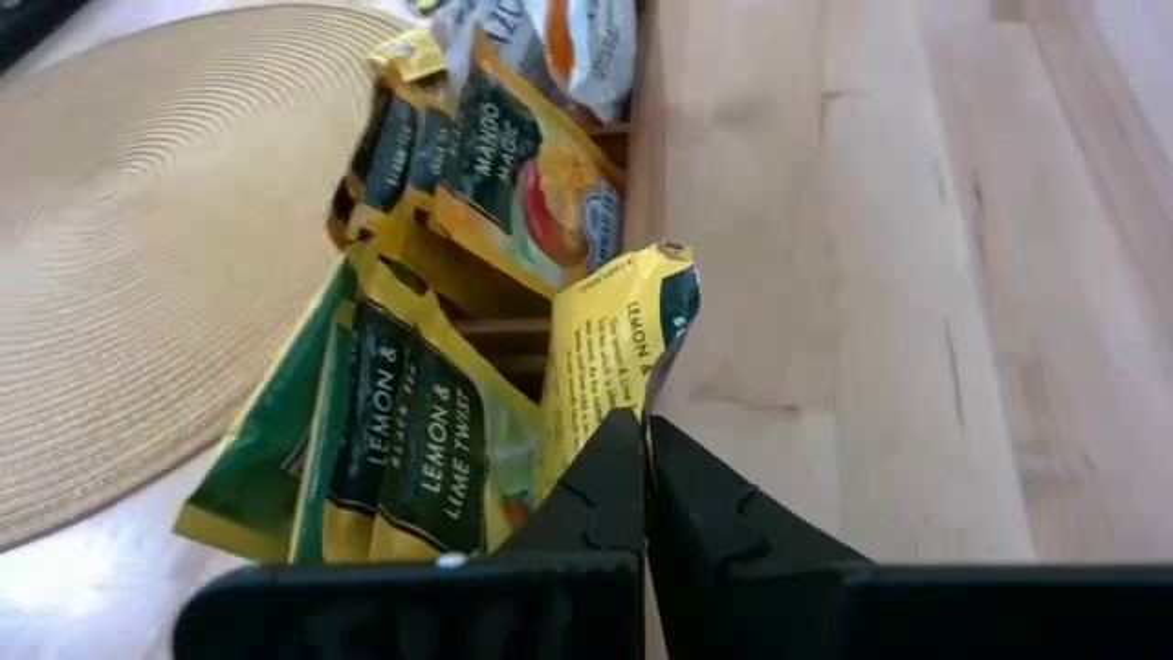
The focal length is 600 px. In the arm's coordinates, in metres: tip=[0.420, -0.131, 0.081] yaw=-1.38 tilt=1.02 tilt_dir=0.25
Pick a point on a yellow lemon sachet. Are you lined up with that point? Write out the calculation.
Yellow lemon sachet: pixel (622, 358)
Going straight down, the gripper lands at: (652, 559)
Error right in the picture ≈ -0.004 m
Error up in the picture ≈ 0.016 m
Picture right, in the arm's axes = (cos(yaw), sin(yaw)) = (cos(-1.38), sin(-1.38)) = (0.190, -0.982)
Picture up, in the arm's axes = (-sin(yaw), cos(yaw)) = (0.982, 0.190)
Move = error right × picture right + error up × picture up = -0.004 × (0.190, -0.982) + 0.016 × (0.982, 0.190) = (0.015, 0.007) m
Target = tip + move = (0.420, -0.131) + (0.015, 0.007) = (0.435, -0.124) m
Distance to move = √(0.015² + 0.007²) = 0.017 m
Lined up (within 0.02 m)? 0.017 < 0.02, so yes
